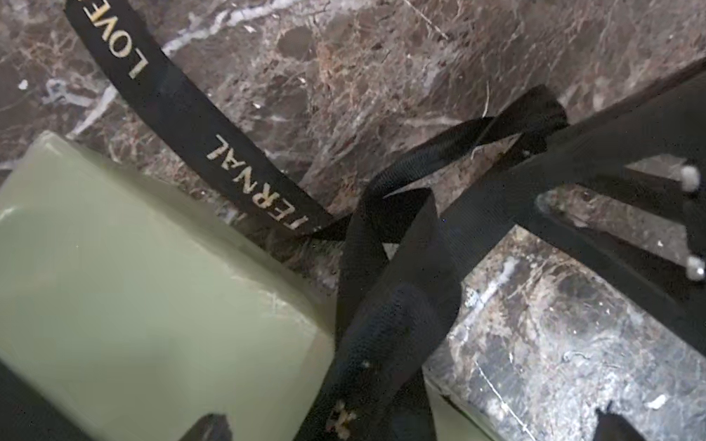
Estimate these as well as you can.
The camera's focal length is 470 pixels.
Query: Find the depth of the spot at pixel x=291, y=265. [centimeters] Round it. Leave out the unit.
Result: 20
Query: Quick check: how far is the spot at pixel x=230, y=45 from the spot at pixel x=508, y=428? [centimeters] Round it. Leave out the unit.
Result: 19
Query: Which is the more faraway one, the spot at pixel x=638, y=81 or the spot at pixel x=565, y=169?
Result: spot at pixel x=638, y=81
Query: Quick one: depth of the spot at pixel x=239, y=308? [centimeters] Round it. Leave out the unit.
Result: 13
